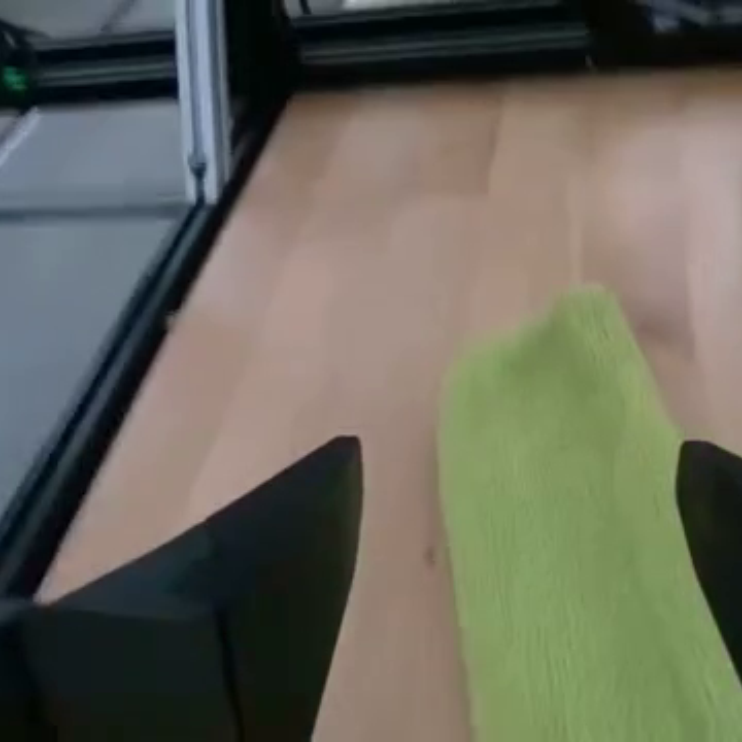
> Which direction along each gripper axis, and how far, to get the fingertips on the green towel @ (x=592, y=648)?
It's 0.032 m to the right, 0.095 m down and 0.066 m forward in the gripper's frame.
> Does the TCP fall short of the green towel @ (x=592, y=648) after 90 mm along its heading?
Nope.
